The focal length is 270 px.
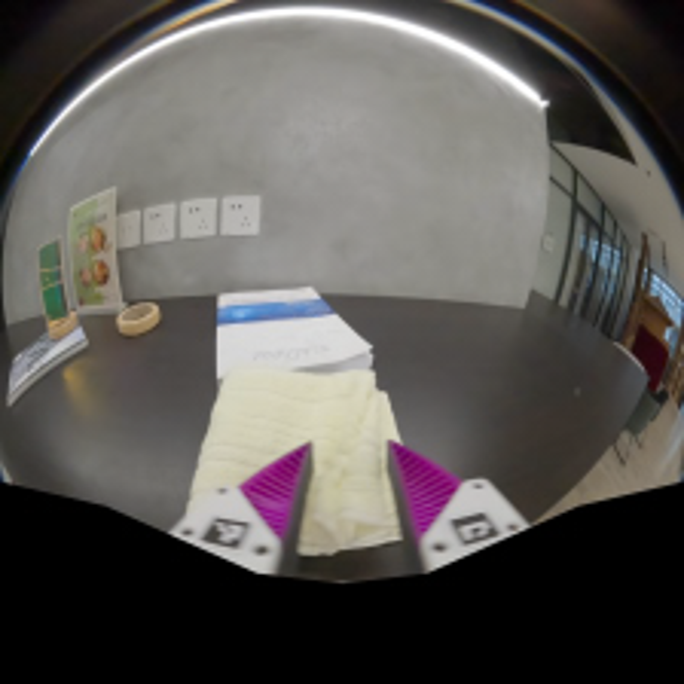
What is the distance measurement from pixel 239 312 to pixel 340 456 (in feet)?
1.139

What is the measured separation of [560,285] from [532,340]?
410.0 cm

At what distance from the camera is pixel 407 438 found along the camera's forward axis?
0.889ft

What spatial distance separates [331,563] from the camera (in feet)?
0.480

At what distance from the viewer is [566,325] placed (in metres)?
0.738

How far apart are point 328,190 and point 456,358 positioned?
0.442m

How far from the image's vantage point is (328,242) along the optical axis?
1.932 feet

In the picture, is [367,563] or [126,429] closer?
[367,563]

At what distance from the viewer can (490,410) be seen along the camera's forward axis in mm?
317

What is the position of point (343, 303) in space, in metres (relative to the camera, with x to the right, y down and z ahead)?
(0.002, -0.086, 0.612)

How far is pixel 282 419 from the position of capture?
0.220m

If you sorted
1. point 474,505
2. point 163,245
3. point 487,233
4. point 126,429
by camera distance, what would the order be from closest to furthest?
1. point 474,505
2. point 126,429
3. point 163,245
4. point 487,233

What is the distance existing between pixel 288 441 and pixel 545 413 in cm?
37.2

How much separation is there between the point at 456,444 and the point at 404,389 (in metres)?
0.108

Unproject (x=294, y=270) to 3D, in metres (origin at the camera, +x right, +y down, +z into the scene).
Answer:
(-0.111, -0.166, 0.602)

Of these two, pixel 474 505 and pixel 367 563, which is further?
pixel 367 563

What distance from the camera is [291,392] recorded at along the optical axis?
0.250 metres

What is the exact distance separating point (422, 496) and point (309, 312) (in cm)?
42.2

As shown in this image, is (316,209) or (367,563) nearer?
(367,563)

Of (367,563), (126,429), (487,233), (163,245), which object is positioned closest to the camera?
(367,563)

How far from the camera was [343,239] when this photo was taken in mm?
593

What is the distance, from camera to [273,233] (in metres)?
0.550

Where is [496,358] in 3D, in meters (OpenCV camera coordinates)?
(0.293, 0.033, 0.450)
